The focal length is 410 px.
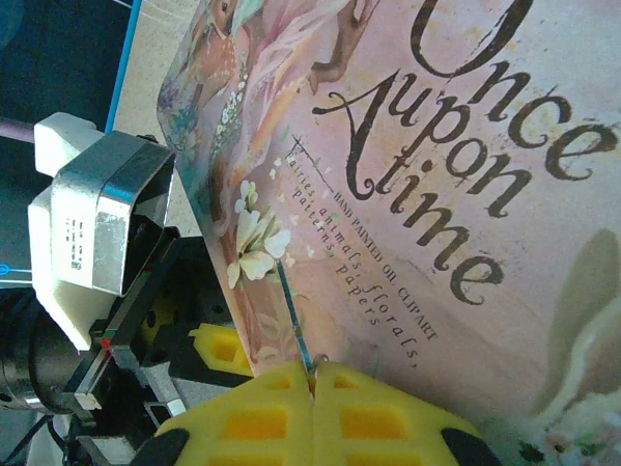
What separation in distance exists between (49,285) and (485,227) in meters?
0.13

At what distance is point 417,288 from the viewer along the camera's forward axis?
3.47 inches

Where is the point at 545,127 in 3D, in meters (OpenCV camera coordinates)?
(0.042, -0.019, 0.073)

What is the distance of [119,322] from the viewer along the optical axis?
0.492 feet

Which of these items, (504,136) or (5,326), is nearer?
(504,136)

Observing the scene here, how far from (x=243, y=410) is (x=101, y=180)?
3.20 inches

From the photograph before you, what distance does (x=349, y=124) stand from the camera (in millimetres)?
109

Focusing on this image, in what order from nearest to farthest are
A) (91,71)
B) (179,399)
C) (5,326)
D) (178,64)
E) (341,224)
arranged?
(341,224) → (179,399) → (5,326) → (178,64) → (91,71)

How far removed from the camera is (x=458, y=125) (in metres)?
0.09

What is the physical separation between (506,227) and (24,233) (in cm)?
71.7

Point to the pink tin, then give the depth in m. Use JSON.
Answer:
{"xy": [472, 188], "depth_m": 0.082}

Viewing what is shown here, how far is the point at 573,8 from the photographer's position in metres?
0.07

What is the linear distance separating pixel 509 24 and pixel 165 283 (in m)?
0.15

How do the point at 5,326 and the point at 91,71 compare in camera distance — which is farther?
the point at 91,71

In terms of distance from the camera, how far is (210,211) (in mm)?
158

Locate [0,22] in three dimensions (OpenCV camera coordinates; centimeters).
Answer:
(-40.8, -27.7, 52.7)

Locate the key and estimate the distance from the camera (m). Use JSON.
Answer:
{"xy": [292, 314], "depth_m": 0.117}

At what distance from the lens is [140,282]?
168 millimetres

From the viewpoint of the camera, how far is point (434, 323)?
84 mm
